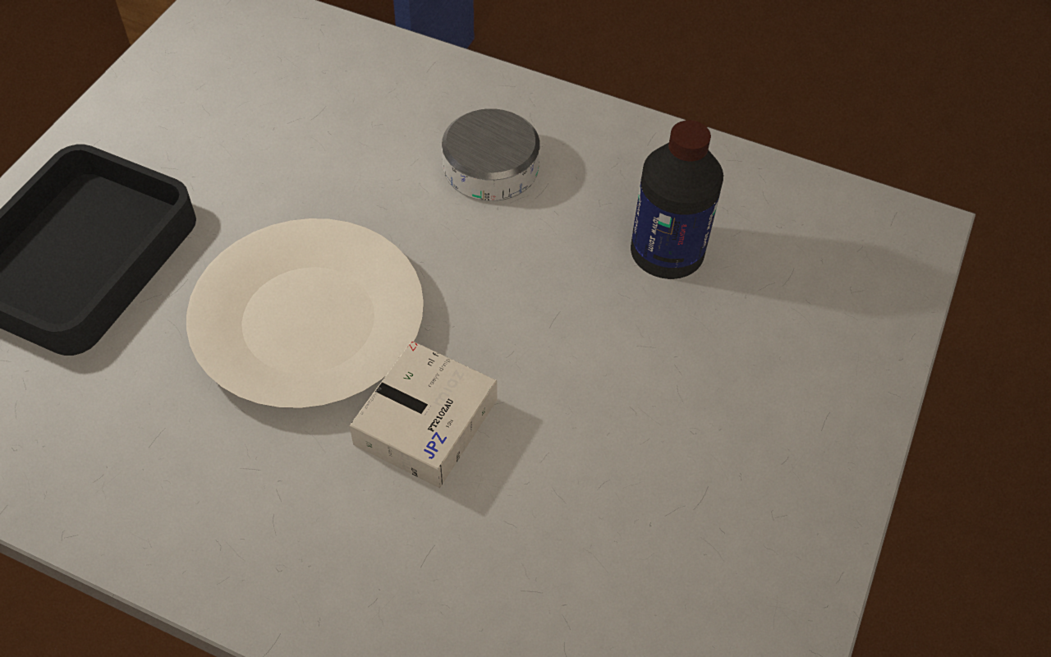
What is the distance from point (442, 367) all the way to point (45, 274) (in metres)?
0.343

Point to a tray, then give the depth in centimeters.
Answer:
(84, 245), 92.5 centimeters

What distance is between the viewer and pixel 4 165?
2240 millimetres

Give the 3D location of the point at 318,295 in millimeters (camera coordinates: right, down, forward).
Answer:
(-167, -27, 900)

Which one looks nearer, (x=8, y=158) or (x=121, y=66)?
(x=121, y=66)

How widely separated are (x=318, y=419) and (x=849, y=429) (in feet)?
1.314

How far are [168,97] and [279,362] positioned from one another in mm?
326

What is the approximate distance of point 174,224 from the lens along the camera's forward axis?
913mm

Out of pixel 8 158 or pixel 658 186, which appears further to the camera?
pixel 8 158

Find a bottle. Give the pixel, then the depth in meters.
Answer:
(676, 204), 0.849 meters

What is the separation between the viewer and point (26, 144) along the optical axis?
2.274m

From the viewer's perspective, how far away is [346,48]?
107.7 centimetres

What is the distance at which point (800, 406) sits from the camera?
85.5cm

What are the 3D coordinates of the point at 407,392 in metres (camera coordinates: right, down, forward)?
(-0.086, 0.047, 0.819)

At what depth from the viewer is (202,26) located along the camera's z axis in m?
1.090

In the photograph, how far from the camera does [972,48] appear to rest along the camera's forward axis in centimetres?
251.9

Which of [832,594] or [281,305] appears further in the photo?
[281,305]

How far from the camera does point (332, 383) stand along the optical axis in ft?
2.761

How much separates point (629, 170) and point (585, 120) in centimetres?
7.3
